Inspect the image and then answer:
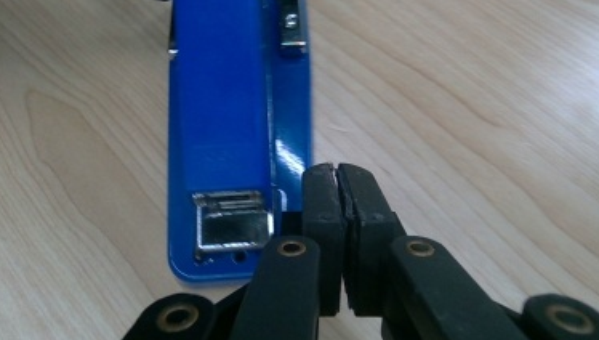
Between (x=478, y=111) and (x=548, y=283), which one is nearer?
(x=548, y=283)

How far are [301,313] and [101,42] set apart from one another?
15.8 centimetres

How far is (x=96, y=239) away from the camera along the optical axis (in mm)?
125

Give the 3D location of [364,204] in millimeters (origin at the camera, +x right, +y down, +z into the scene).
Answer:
(15, 8, 78)

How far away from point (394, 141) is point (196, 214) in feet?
0.26

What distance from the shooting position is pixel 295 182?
4.49 inches

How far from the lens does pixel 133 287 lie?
119mm

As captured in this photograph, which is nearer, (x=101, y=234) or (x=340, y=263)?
(x=340, y=263)

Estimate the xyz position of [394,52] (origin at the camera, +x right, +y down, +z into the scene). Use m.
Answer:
(0.042, -0.052, 0.153)

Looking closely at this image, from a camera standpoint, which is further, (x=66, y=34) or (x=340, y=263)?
(x=66, y=34)

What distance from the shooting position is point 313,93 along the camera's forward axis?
0.479 feet

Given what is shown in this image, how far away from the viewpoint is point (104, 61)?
0.15 meters

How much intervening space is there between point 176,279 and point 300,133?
0.216ft

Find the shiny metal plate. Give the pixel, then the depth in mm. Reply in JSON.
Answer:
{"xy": [229, 218], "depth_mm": 104}

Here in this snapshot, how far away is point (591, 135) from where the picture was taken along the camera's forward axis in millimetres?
137

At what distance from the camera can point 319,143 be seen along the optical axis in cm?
13.8

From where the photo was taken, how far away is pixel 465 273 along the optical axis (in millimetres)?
60
